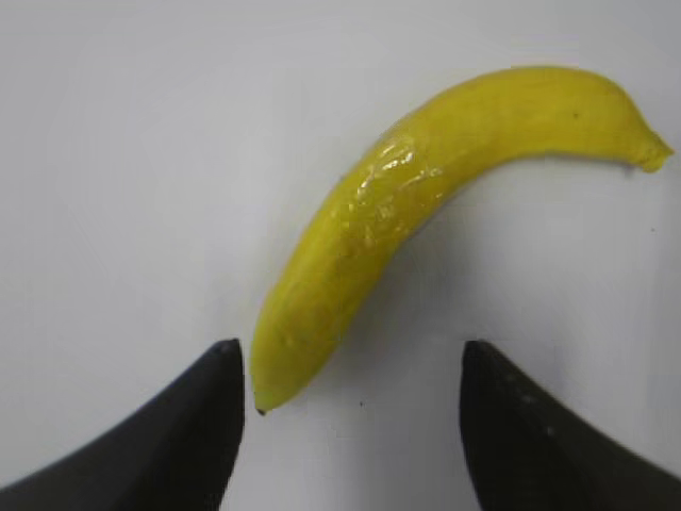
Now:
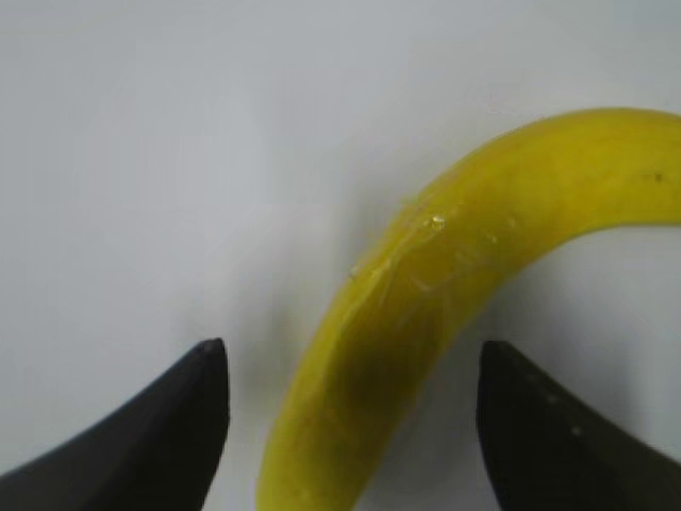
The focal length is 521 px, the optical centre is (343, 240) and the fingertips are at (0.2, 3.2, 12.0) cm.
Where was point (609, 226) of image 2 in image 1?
[536, 151]
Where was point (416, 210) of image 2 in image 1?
[387, 138]
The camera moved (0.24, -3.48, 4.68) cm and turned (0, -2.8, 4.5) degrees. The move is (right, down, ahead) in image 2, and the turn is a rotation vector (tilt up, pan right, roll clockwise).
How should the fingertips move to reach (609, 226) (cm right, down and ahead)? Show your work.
Match in image 1: (536, 151)
Lens distortion: small
With the camera's turn undone = (536, 151) rotated by (0, 2.8, -4.5) degrees = (558, 133)
Parallax in y = 133 - 226 = -93 px
Pixels from centre = 133 - 240 = -107 px
Depth = (focal length * move down - pixels from centre * move ahead) / parallax = (521 * (-3.48) - (-107) * 4.68) / (-93) = (-1813.08 - (-500.76)) / (-93) = -1312.32 / (-93) = 14.1 cm
Right of the camera = (x - centre x) * depth / focal length = (609 - 343) * 14.1 / 521 = 7.2 cm
Down from the camera = (y - centre y) * depth / focal length = (226 - 240) * 14.1 / 521 = -0.4 cm
From the fingertips = (right, down, depth) - fingertips = (7.2, -0.4, 14.1) - (0.2, 3.2, 12.0) = (7.0, -3.6, 2.1) cm
Between the fingers? no
